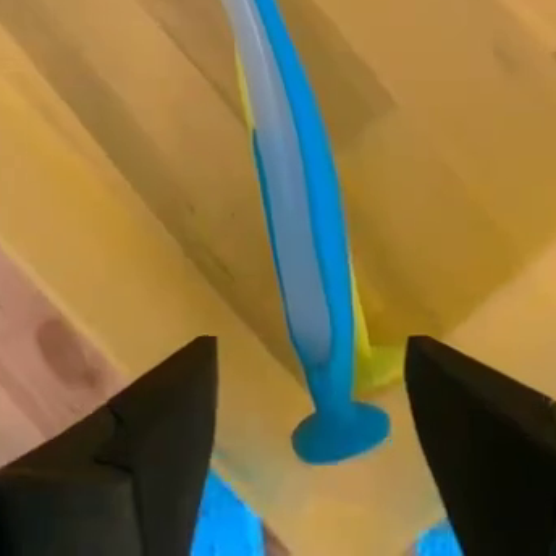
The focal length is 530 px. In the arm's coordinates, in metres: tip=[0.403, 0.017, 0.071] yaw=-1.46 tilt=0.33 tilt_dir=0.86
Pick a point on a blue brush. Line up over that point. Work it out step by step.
Blue brush: pixel (299, 251)
Where the gripper would land: (334, 325)
Gap right in the image ~ -0.009 m
Gap up in the image ~ 0.018 m
Image right, in the arm's axes = (cos(yaw), sin(yaw)) = (cos(-1.46), sin(-1.46)) = (0.111, -0.994)
Image up, in the arm's axes = (-sin(yaw), cos(yaw)) = (0.994, 0.111)
Move = gap right * image right + gap up * image up = -0.009 * (0.111, -0.994) + 0.018 * (0.994, 0.111) = (0.017, 0.011) m
Goal = tip + move = (0.403, 0.017) + (0.017, 0.011) = (0.420, 0.028) m
Length of the move = sqrt(0.017**2 + 0.011**2) = 0.02025 m
Lined up to begin with (within 0.02 m)? 0.02025 >= 0.02, so no
